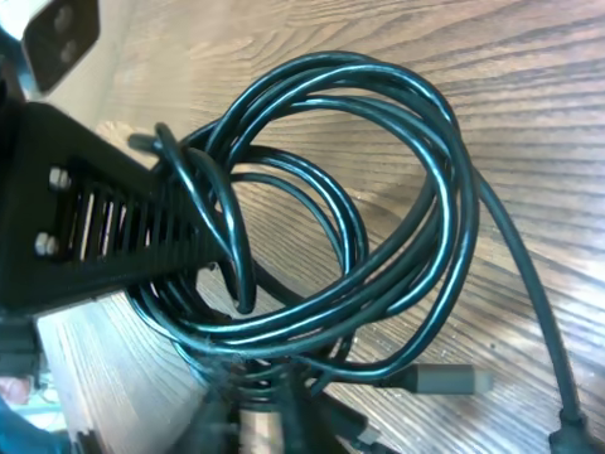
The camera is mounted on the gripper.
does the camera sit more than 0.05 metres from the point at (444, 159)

Yes

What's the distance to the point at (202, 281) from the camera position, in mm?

365 millimetres

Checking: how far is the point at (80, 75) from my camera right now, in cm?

73.1 centimetres

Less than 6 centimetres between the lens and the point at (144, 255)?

No

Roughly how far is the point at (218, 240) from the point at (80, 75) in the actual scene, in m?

0.766 metres

